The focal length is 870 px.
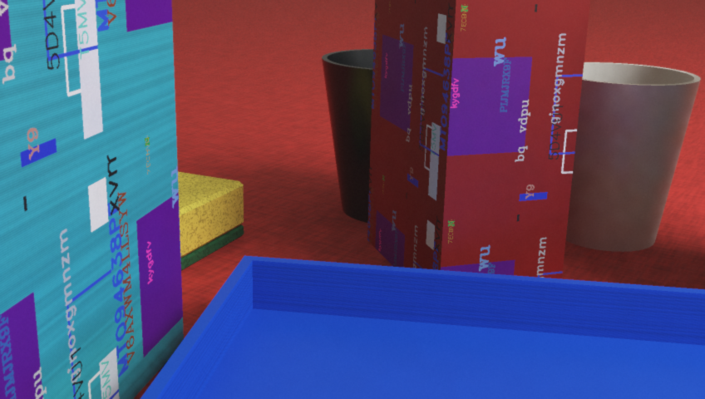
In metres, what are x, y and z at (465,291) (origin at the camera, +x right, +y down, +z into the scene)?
(0.046, 0.037, 0.354)

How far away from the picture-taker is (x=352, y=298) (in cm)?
36.2

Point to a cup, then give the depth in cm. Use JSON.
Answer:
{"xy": [626, 152], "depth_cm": 43.4}

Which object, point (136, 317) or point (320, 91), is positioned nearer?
point (136, 317)

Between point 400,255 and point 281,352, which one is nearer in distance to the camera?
point 281,352

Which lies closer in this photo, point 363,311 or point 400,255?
point 363,311

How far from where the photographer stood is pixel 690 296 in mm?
342

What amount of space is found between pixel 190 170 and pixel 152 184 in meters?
0.289

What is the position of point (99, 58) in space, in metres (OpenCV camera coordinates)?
(-0.075, -0.042, 0.258)

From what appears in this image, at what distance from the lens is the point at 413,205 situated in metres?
0.395

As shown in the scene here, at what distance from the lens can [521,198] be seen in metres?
0.373

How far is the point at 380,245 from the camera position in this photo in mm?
443

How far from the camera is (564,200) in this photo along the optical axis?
0.380 m

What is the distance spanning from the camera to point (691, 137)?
0.725 m

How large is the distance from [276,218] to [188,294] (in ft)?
0.377

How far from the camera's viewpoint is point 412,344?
341mm

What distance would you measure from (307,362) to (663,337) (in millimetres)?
143

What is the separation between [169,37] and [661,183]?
0.881ft
